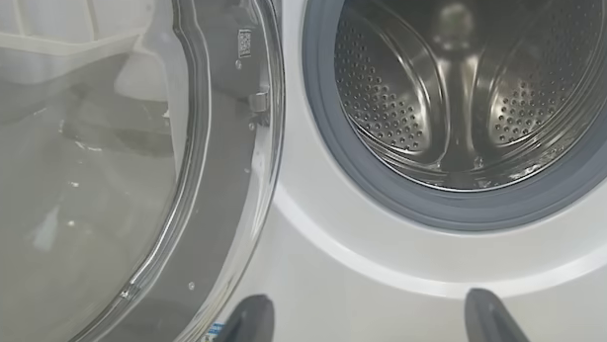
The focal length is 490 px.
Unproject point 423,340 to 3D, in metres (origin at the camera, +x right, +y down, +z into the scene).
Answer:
(0.138, 0.198, 0.545)

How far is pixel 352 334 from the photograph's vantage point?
0.558 meters

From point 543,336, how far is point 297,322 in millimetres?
285

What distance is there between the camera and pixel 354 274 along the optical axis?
52.3 cm

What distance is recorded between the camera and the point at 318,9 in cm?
42.3

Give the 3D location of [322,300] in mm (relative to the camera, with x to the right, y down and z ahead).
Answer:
(21, 147, 544)

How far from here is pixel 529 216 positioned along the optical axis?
0.479 metres

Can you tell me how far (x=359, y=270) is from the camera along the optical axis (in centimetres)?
52.0

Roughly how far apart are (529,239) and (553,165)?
8.3cm

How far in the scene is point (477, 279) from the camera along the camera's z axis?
1.705ft

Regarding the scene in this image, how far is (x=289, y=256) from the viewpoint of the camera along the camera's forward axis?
20.70 inches

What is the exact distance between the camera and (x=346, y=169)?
18.91 inches

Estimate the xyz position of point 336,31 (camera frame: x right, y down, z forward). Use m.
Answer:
(0.028, -0.117, 0.427)

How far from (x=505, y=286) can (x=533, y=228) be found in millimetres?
73

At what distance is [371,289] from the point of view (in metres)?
0.528
